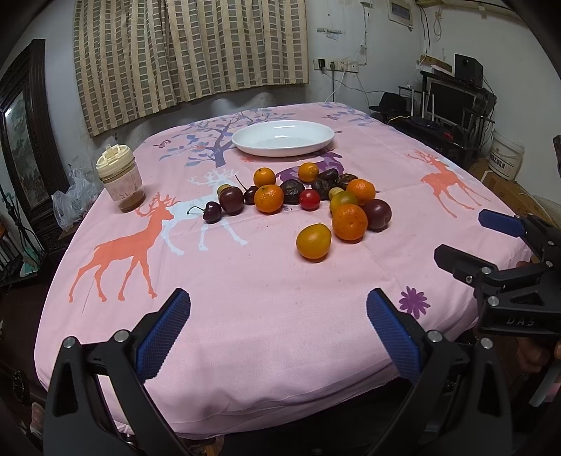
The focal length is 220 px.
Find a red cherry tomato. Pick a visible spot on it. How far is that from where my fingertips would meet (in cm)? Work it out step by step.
Where the fingertips would meet: at (277, 287), depth ≈ 13.1 cm
Red cherry tomato: at (310, 198), depth ≈ 29.8 cm
Forward = object depth - fingertip depth = 29.8 - 13.1 = 16.7 cm
Right of the fingertips ≈ 4.7 cm
Down from the fingertips ≈ -8.0 cm
Straight-line distance = √(forward² + right² + down²) = √(16.7² + 4.7² + (-8.0)²) = 19.1 cm
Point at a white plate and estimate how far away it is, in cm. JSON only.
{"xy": [277, 138], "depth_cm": 54.9}
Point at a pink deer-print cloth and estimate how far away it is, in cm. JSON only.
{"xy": [277, 342], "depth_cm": 16.6}
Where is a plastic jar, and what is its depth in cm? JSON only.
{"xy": [117, 170], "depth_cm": 29.7}
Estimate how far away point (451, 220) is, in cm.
26.2
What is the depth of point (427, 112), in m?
1.085
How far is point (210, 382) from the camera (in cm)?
14.0
